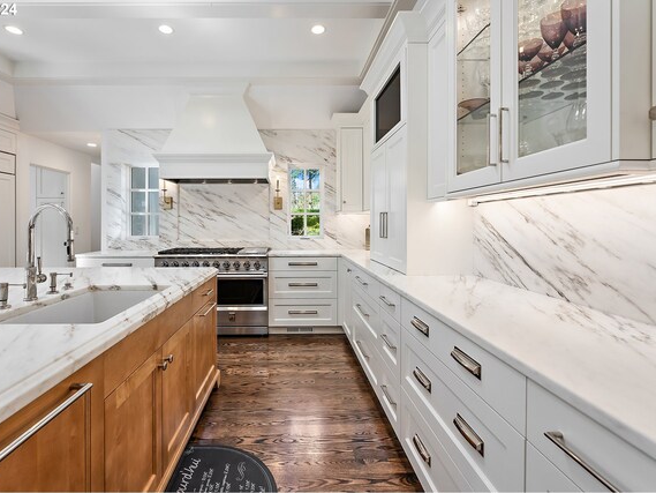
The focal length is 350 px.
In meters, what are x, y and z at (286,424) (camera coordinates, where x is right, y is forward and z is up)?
(-0.25, 2.12, -1.07)

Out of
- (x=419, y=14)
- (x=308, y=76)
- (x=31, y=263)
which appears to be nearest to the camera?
(x=31, y=263)

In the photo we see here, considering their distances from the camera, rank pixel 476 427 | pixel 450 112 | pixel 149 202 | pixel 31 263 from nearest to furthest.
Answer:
1. pixel 476 427
2. pixel 31 263
3. pixel 450 112
4. pixel 149 202

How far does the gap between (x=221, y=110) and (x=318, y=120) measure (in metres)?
1.19

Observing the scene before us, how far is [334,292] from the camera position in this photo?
3.96 m

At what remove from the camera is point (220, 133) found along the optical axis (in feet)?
12.9

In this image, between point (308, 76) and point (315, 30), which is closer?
point (315, 30)

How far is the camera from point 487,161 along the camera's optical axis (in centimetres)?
144

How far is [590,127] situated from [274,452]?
195cm

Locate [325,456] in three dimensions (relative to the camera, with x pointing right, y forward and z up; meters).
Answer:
(-0.01, 1.82, -1.09)

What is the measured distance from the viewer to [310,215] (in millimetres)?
4715

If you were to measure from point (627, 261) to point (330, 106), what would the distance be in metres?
3.64

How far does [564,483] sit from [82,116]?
5554mm

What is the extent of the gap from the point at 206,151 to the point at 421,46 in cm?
257

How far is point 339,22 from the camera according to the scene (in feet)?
9.52

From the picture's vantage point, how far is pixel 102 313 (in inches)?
70.5

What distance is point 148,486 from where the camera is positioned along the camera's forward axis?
129cm

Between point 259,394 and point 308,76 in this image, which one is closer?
point 259,394

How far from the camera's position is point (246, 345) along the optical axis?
3.61 metres

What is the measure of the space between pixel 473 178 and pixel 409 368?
0.92 metres

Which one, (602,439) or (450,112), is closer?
(602,439)

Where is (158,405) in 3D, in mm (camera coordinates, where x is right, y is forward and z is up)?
(-674, 1402, -633)

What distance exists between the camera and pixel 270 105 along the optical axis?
4.19 metres
